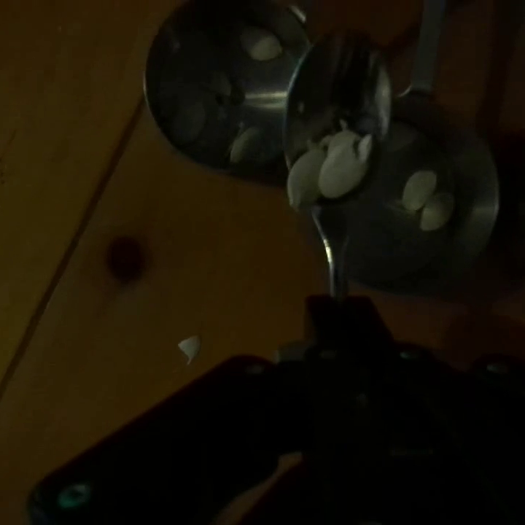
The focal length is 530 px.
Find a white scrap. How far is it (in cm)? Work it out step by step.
Pixel: (259, 41)
Endpoints: (241, 43), (281, 43)
Size in pixels = 281 − 241 = 40 px
Real size ≈ 1.6 cm
Distance from the camera = focal length × real size / size in pixels = 530 × 1.6 / 40 = 21.2 cm
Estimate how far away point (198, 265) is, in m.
0.23
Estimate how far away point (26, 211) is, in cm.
21.8
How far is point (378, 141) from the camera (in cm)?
15.2
